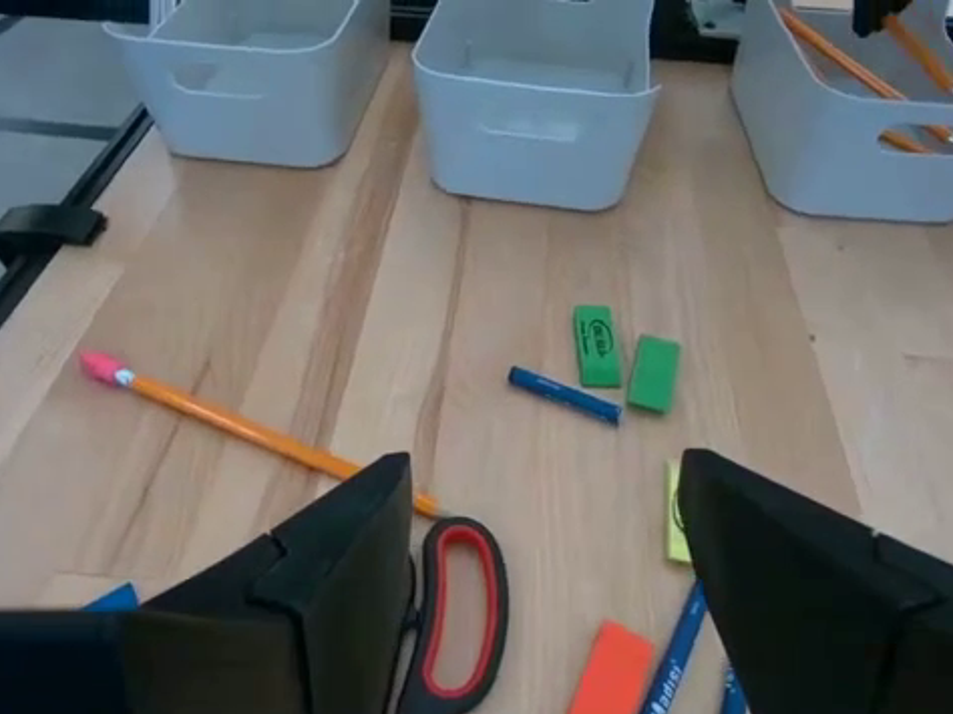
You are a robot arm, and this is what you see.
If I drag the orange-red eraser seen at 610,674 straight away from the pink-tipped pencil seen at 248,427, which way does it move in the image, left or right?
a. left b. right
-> b
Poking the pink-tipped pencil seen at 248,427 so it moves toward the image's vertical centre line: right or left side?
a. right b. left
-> b
